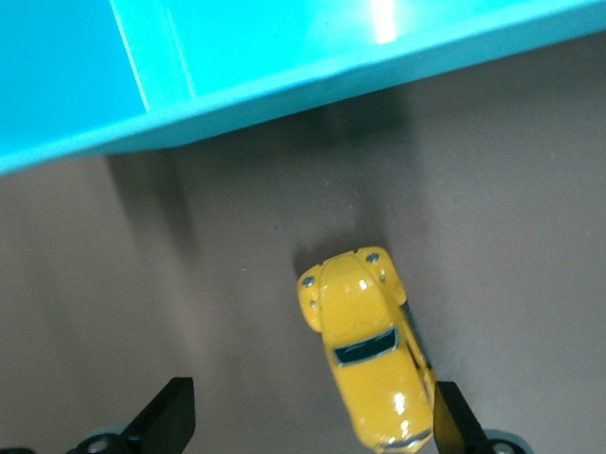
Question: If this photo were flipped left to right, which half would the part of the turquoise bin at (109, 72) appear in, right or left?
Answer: Right.

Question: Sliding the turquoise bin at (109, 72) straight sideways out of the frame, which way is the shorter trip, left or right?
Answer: Left.

